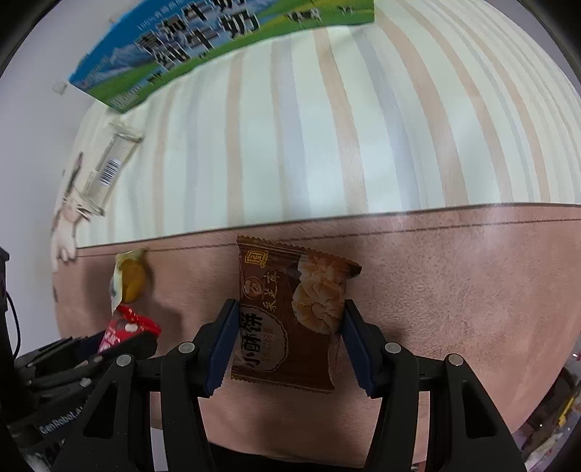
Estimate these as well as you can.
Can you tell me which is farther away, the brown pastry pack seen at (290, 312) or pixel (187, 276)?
That would be pixel (187, 276).
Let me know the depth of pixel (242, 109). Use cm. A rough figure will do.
Roughly 14 cm.
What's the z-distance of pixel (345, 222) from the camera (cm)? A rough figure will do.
It's about 12 cm away.
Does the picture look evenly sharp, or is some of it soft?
The middle looks fairly clear, while the edges look softer and distorted.
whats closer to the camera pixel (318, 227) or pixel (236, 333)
Pixel (236, 333) sits closer.
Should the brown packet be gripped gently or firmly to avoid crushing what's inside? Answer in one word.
Gently
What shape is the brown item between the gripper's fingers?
It is roughly rectangular.
